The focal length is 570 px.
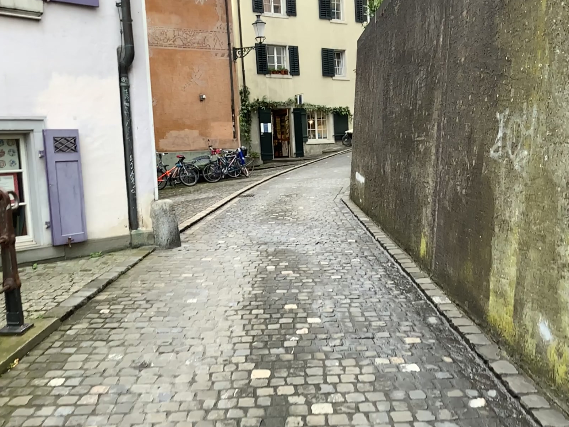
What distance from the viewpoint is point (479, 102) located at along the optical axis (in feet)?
12.6

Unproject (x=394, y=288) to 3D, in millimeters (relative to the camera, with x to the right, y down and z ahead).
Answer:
(927, 636, 4810)

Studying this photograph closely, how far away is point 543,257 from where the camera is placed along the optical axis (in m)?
2.87

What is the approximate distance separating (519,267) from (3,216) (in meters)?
3.19

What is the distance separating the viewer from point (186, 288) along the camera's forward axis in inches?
197

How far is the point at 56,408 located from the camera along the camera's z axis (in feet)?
9.67

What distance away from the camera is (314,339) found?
3.79 meters

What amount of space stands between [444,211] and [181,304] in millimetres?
2227

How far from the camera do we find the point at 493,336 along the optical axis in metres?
3.54

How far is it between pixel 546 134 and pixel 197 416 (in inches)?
88.4

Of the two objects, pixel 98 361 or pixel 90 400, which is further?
pixel 98 361

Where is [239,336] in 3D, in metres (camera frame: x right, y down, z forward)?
(-0.30, 0.83, 3.87)

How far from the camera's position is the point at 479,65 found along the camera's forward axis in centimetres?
388

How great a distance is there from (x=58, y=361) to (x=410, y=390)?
2.10 m

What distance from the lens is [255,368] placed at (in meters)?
3.36

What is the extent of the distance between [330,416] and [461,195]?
2057 millimetres

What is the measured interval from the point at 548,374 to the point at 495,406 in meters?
0.31

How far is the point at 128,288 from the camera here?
5.02 m

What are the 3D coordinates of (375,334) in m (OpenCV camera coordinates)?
(0.61, 0.81, 3.84)
